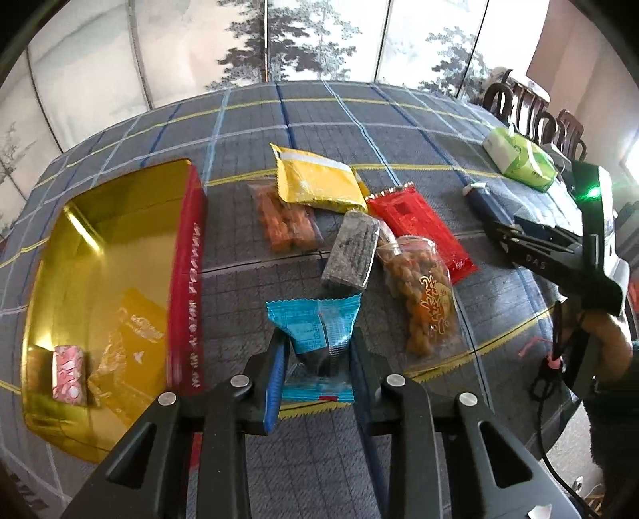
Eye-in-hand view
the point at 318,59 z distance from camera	69.7 cm
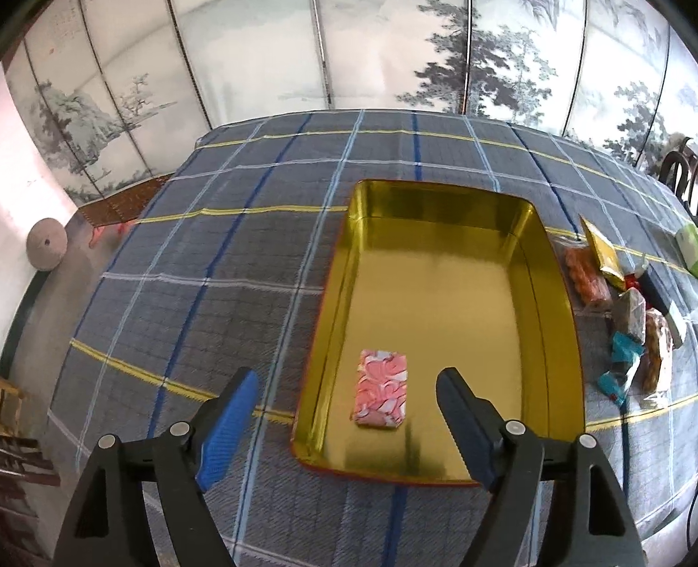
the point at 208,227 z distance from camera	30.9 cm
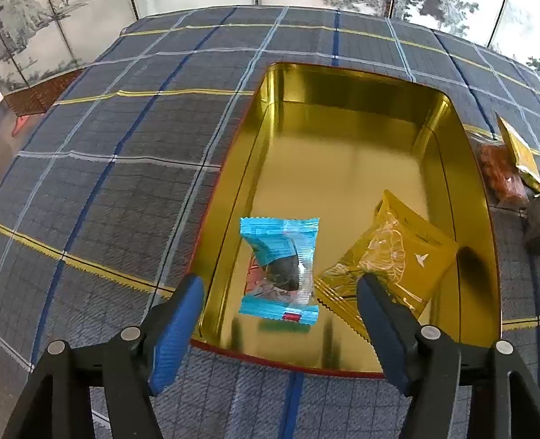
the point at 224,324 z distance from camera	16.5 cm
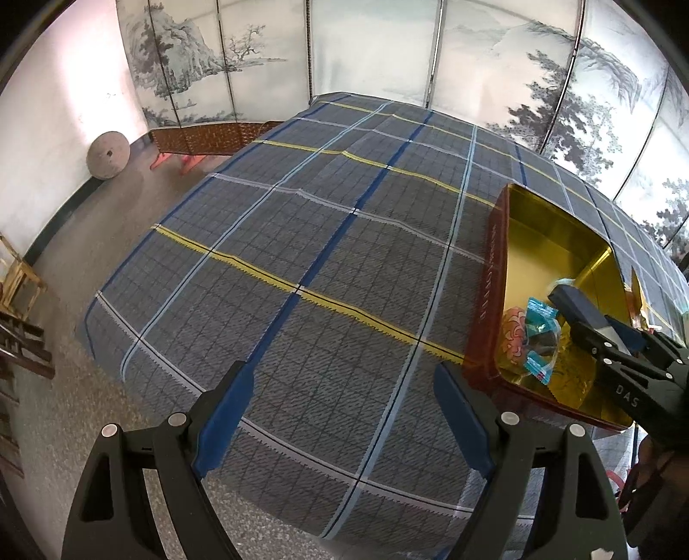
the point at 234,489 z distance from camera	12.6 cm
